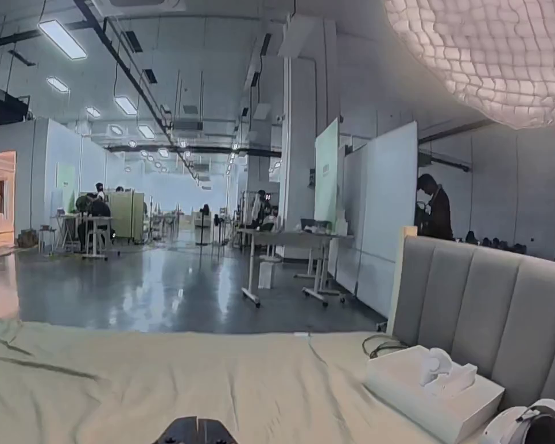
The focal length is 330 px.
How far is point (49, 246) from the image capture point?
17.841ft

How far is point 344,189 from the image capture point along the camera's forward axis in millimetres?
4448

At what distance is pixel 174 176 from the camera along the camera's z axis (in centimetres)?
710.3

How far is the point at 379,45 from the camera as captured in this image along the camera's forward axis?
22.331 feet

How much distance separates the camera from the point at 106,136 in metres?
7.22

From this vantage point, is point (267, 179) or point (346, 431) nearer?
point (346, 431)

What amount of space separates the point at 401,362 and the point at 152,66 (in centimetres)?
794.0

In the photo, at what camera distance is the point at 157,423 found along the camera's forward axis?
46.7 centimetres

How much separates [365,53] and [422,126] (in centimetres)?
210.8

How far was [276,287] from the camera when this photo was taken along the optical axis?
411.9cm

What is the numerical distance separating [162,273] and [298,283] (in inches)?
74.57

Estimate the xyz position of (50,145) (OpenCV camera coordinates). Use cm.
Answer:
(-484.3, -193.1, 596.5)

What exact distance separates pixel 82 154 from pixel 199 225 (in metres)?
3.53

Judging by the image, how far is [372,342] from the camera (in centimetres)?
101.9

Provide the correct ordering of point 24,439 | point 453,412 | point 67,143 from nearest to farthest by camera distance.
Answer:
point 24,439 < point 453,412 < point 67,143

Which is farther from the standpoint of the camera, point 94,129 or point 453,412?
point 94,129

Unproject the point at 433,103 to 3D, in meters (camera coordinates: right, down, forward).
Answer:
(3.857, -2.928, 7.282)

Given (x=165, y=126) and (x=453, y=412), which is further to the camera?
(x=165, y=126)

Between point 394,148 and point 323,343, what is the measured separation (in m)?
2.56

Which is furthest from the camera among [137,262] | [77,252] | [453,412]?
[77,252]

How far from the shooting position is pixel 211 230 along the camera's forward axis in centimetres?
690.0

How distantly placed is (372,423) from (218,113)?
8125 millimetres

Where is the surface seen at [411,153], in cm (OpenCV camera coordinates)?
(117.8, -61.9, 274.9)
